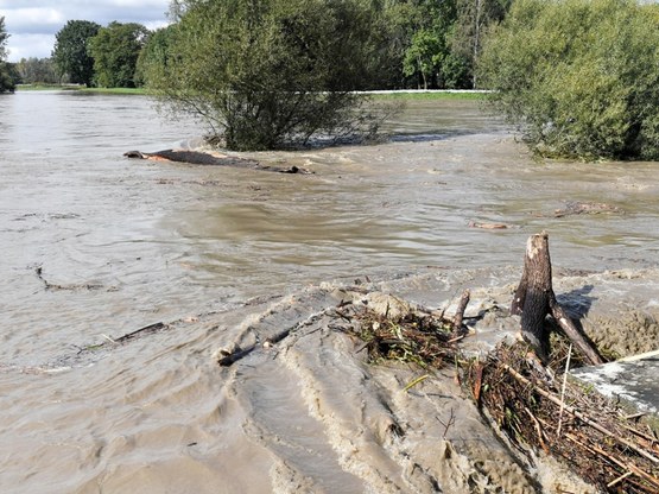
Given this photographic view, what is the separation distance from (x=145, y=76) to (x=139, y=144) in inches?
144

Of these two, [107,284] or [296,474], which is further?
[107,284]

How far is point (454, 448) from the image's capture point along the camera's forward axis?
4.21 meters

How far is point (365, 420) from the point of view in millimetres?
4529

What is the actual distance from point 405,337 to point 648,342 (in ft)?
7.84

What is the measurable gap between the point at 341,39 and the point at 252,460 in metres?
21.3

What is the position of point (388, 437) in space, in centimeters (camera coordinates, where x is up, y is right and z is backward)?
(-116, 36, -437)

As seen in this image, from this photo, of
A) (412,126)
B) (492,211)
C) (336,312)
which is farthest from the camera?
(412,126)

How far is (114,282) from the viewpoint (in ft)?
28.3

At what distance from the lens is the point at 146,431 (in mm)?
4592

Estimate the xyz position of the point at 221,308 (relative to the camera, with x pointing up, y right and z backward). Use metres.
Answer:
(-0.63, -1.12, -7.43)

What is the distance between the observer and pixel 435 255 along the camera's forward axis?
9.98 meters

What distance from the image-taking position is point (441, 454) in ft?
13.7

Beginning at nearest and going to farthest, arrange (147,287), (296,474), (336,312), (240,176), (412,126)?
1. (296,474)
2. (336,312)
3. (147,287)
4. (240,176)
5. (412,126)

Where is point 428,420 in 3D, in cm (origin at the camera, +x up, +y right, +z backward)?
(-109, 62, -453)

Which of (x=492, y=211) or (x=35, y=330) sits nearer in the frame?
(x=35, y=330)

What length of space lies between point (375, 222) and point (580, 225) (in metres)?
3.46

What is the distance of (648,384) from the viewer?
16.6 ft

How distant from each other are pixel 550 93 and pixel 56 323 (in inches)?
663

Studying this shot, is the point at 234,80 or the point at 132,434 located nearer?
the point at 132,434

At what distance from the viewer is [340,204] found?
14.4m

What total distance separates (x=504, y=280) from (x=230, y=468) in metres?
4.69

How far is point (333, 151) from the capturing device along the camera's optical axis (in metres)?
23.5
